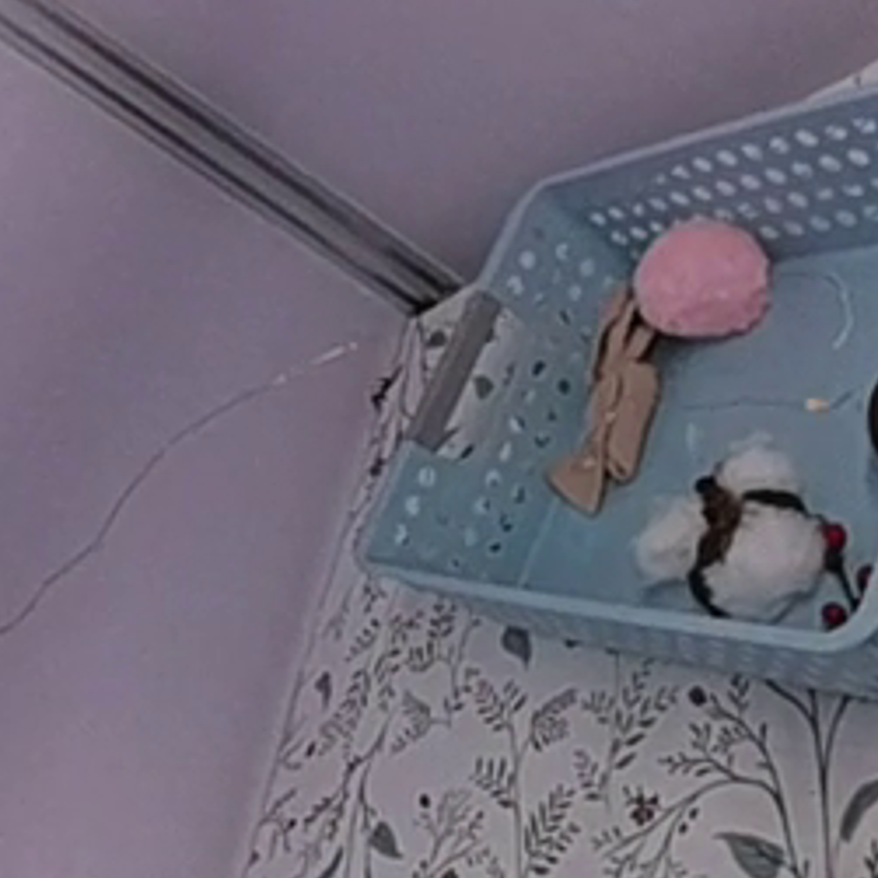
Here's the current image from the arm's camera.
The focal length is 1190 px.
### Would rotating the camera to the right push the pink ball further from the centre of view?
No

### On which side should I place a label so it stays clear of the pink ball, left or right?
Left

